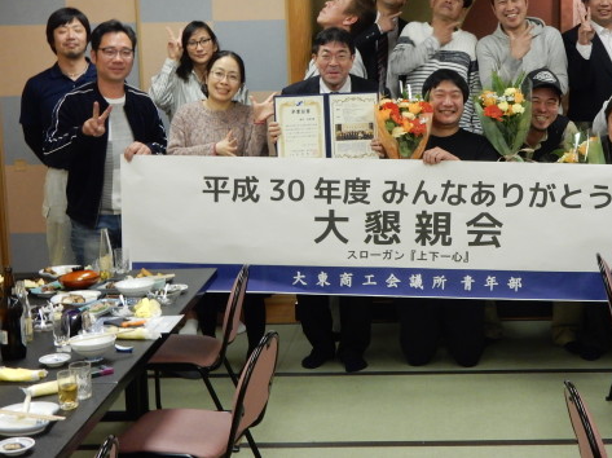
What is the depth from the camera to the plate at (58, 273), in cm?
491.2
